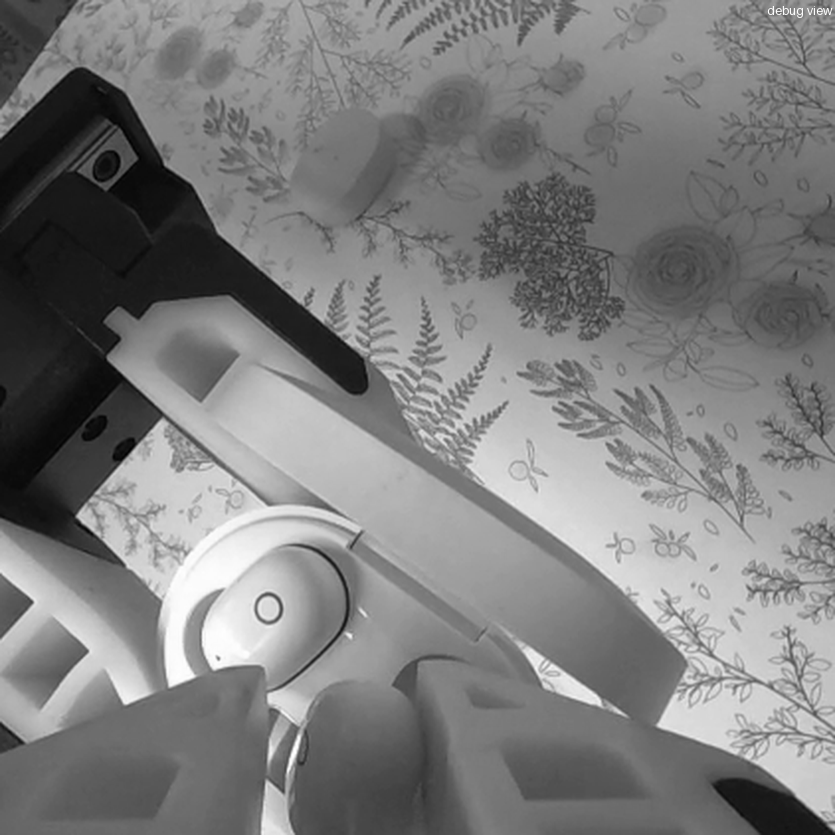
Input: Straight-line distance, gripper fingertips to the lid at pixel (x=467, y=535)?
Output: Measured at the fingertips, my distance to the lid at pixel (x=467, y=535) is 28 mm.
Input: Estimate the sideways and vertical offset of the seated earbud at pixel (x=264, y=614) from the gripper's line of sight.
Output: Pointing the fingers straight at the seated earbud at pixel (x=264, y=614) calls for a shift of 10 mm left and 5 mm up.
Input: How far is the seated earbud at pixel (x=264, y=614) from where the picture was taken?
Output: In camera coordinates, the seated earbud at pixel (x=264, y=614) has a depth of 100 mm.
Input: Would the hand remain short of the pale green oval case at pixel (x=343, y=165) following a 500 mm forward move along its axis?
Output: No
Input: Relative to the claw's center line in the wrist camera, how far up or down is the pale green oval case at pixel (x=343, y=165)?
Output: The vertical component of the pale green oval case at pixel (x=343, y=165)'s offset from the gripper axis, in the wrist image, is 17 mm up.
